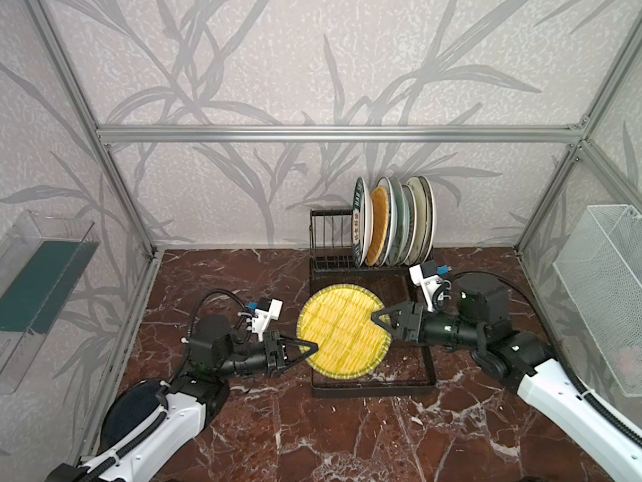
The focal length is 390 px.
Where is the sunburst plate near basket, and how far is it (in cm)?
(415, 181), 84.8 cm
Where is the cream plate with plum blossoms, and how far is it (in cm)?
(426, 207), 79.2 cm
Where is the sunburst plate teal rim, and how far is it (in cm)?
(426, 186), 81.2 cm
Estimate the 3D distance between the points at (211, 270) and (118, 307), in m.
0.278
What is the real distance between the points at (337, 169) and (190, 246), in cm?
54.6
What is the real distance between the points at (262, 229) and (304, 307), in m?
0.548
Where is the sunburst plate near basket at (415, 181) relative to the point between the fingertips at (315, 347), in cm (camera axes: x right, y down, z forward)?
21.7, -34.3, 10.5
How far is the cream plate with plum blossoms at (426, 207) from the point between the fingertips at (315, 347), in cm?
35.9
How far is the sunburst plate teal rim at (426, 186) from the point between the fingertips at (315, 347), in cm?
40.3
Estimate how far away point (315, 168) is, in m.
1.075
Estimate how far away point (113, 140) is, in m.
0.966
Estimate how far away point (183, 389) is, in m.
0.619
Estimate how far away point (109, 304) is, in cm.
107.4
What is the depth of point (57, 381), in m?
0.863
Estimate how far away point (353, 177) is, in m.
1.104
